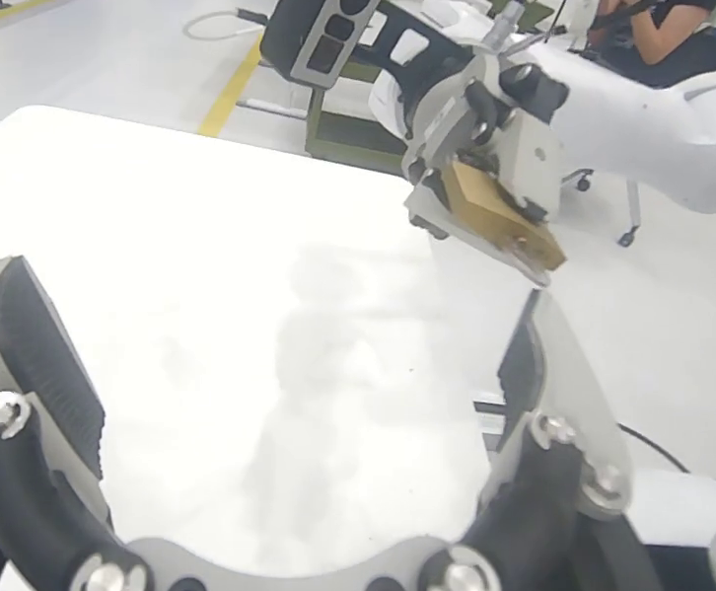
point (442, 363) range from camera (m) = 0.47
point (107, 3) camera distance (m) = 3.07
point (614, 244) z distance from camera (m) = 2.19
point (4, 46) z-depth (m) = 2.14
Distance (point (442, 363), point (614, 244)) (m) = 2.05
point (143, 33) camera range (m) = 2.80
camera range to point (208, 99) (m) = 2.30
